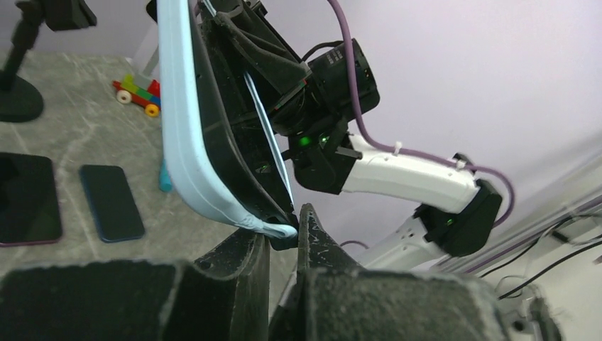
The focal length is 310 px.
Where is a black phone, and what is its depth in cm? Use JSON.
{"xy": [120, 226], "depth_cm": 48.7}
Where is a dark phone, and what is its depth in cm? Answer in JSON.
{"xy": [30, 213], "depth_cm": 40.8}
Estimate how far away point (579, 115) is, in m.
0.69
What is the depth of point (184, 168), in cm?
8.1
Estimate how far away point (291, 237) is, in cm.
11.3
